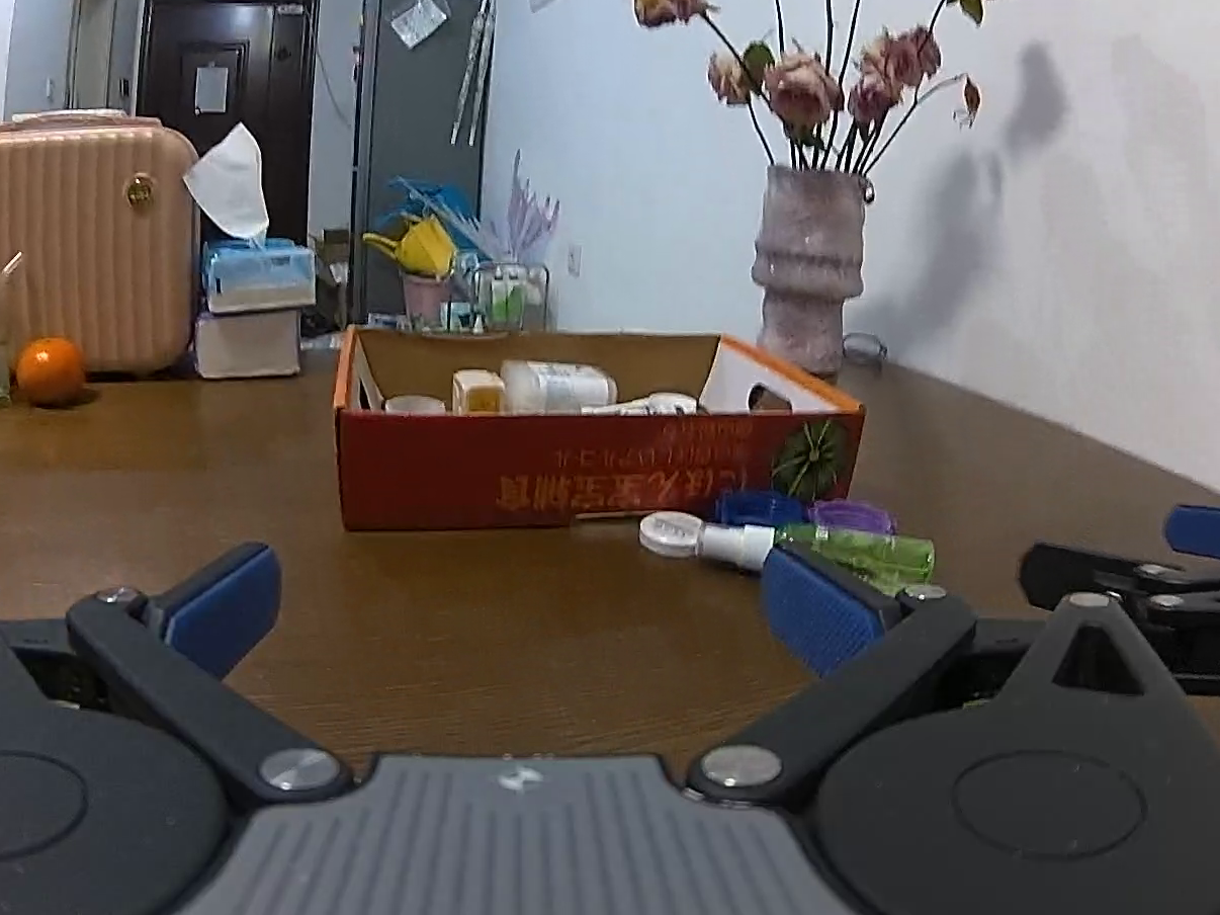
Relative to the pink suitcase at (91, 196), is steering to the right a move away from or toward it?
away from
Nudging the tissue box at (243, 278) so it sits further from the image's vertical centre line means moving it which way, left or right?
left
